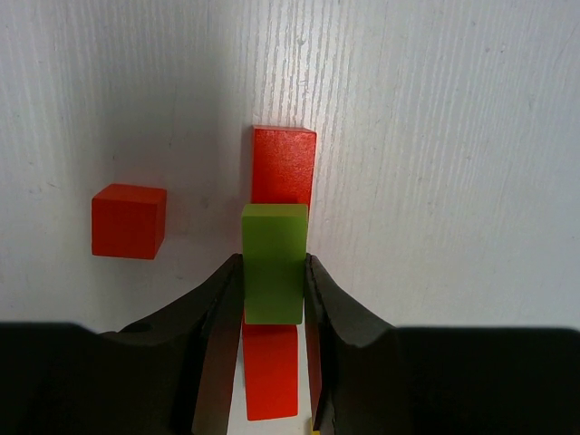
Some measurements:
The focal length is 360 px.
I need the red bar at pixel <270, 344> at the red block at pixel <128, 213>. Do I move it left or right in the picture?
left
Locate the red block at pixel <128, 213> first; is the green block at pixel <275, 228> on its left or right side in the image?
right
The red bar won't move. To reach it, does the red block at pixel <128, 213> go up or down in the image?
down
